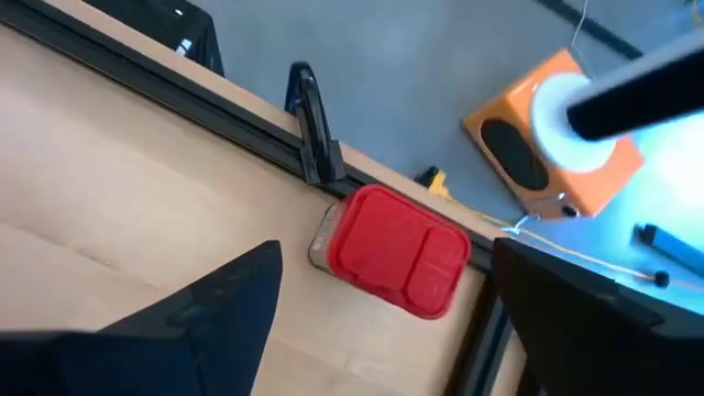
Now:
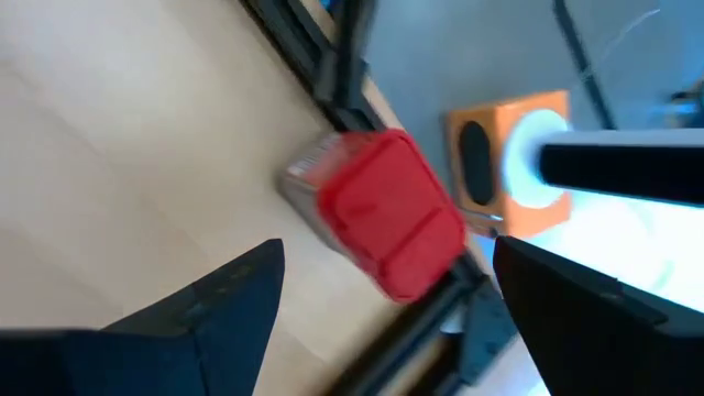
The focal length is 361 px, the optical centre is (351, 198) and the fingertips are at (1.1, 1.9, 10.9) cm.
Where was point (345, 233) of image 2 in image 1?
[359, 281]
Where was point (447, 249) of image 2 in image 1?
[454, 259]
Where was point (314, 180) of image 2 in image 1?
[325, 249]
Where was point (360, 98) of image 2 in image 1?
[344, 166]
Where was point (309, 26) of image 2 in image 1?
[282, 135]
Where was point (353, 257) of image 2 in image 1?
[379, 297]
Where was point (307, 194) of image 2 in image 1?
[325, 261]
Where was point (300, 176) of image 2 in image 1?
[320, 249]
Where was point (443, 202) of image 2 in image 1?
[434, 222]
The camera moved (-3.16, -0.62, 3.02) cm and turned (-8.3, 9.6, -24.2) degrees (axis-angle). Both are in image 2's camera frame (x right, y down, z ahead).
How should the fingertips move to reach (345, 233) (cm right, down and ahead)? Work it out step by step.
Match in image 1: (359, 281)
Lens distortion: small
Corrected for the turn = (359, 281) rotated by (8.3, -9.6, 24.2) degrees = (276, 213)
Disparity in x = 276 - 345 = -69 px
Pixels from centre = 276 - 351 = -75 px
Depth = (focal length * move right - pixels from centre * move ahead) / disparity = (361 * (-3.16) - (-75) * 3.02) / (-69) = (-1140.76 - (-226.5)) / (-69) = -914.26 / (-69) = 13.3 cm
Right of the camera = (x - centre x) * depth / focal length = (345 - 351) * 13.3 / 361 = -0.2 cm
Down from the camera = (y - centre y) * depth / focal length = (233 - 198) * 13.3 / 361 = 1.3 cm
From the fingertips = (right, down, depth) - fingertips = (-0.2, 1.3, 13.3) - (1.1, 1.9, 10.9) = (-1.3, -0.6, 2.4) cm
Between the fingers? no
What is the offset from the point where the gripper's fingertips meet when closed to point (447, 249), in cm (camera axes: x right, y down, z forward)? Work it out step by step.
Match in image 1: (454, 259)
Lens distortion: small
Corrected for the turn = (454, 259) rotated by (8.3, -9.6, 24.2) degrees = (370, 229)
Disparity in x = 370 - 447 = -77 px
Pixels from centre = 370 - 351 = 19 px
Depth = (focal length * move right - pixels from centre * move ahead) / disparity = (361 * (-3.16) - 19 * 3.02) / (-77) = (-1140.76 - 57.38) / (-77) = -1198.14 / (-77) = 15.6 cm
Right of the camera = (x - centre x) * depth / focal length = (447 - 351) * 15.6 / 361 = 4.1 cm
Down from the camera = (y - centre y) * depth / focal length = (249 - 198) * 15.6 / 361 = 2.2 cm
From the fingertips = (right, down, depth) - fingertips = (4.1, 2.2, 15.6) - (1.1, 1.9, 10.9) = (3.0, 0.3, 4.7) cm
Between the fingers? no
